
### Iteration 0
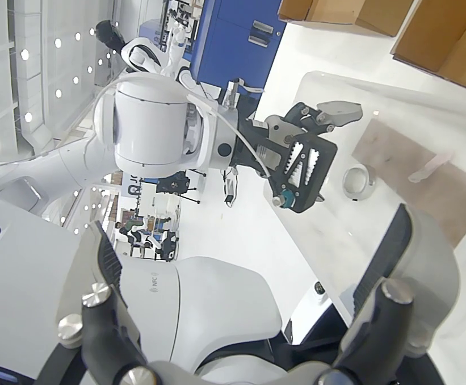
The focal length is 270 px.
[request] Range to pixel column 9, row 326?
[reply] 28.6 cm
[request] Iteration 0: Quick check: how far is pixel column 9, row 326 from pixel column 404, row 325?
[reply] 38.6 cm

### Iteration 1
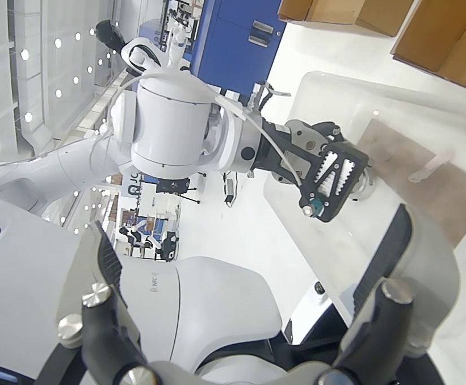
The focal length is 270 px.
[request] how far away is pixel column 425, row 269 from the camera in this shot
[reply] 7.5 cm
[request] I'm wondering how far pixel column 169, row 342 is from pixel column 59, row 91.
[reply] 650.7 cm
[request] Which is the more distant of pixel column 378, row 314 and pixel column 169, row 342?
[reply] pixel column 169, row 342
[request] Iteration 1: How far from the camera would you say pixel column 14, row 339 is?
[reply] 28.5 cm
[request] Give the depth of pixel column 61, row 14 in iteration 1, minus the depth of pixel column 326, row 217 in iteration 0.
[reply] 457.8 cm
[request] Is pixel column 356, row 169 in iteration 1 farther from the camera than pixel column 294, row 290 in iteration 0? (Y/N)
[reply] N
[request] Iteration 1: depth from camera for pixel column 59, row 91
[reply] 546.2 cm
